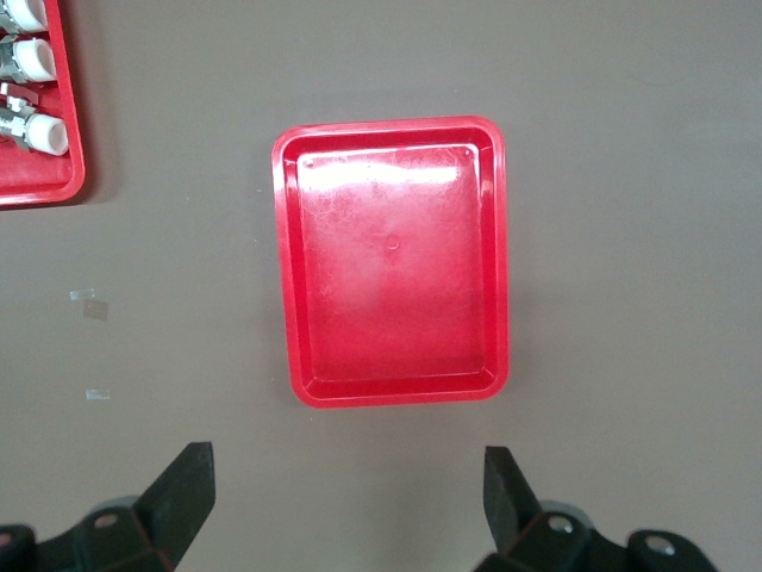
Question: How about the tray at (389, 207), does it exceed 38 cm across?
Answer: no

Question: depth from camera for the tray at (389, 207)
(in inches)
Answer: Looks like 21.9 in.

